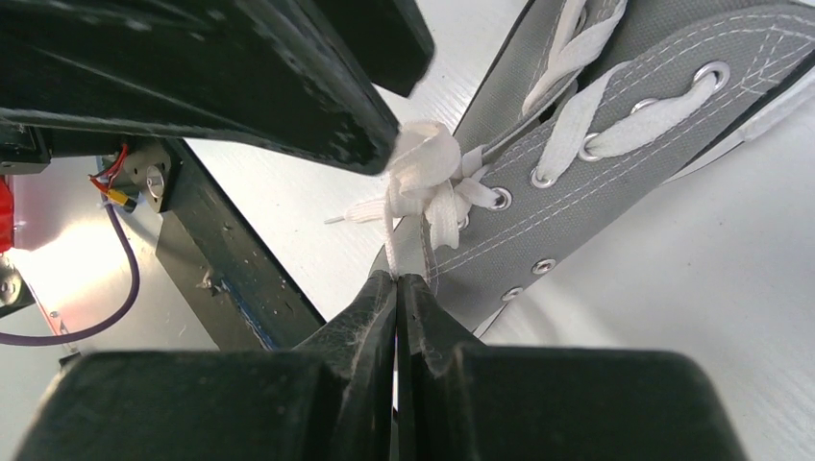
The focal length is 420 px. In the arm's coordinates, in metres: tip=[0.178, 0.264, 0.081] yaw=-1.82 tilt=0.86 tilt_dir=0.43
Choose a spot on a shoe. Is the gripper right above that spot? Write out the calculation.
Shoe: pixel (629, 84)
Going straight down, the gripper lands at: (484, 237)
Gap right in the image ≈ 0.064 m
Gap up in the image ≈ 0.066 m
Image right, in the arm's axes = (cos(yaw), sin(yaw)) = (cos(-1.82), sin(-1.82)) = (-0.247, -0.969)
Image up, in the arm's axes = (-sin(yaw), cos(yaw)) = (0.969, -0.247)
Move = gap right · image right + gap up · image up = 0.064 · (-0.247, -0.969) + 0.066 · (0.969, -0.247) = (0.048, -0.078) m
New position = tip + move = (0.178, 0.264) + (0.048, -0.078) = (0.226, 0.186) m
Length of the move = √(0.048² + (-0.078)²) = 0.092 m
Lined up (within 0.02 m)? 0.092 ≥ 0.02, so no
